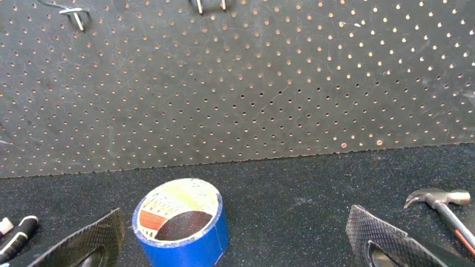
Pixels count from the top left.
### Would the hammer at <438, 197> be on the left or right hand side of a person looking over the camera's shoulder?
right

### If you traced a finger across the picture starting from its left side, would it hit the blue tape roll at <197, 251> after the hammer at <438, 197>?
no

